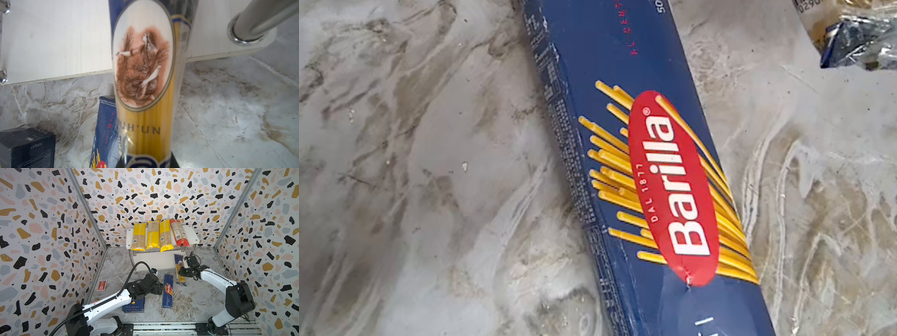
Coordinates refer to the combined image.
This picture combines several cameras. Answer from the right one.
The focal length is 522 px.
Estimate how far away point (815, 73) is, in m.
0.31
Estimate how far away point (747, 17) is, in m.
0.31
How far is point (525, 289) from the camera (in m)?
0.25
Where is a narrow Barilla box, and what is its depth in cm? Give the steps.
Location: (660, 218)
Opposite edges: (590, 246), (733, 207)
Apparent size = √((733 - 590)² + (246 - 207)²) = 148 px
Real size ≈ 6.7 cm
Distance from the camera = focal length × real size / apparent size = 522 × 6.7 / 148 = 23.6 cm
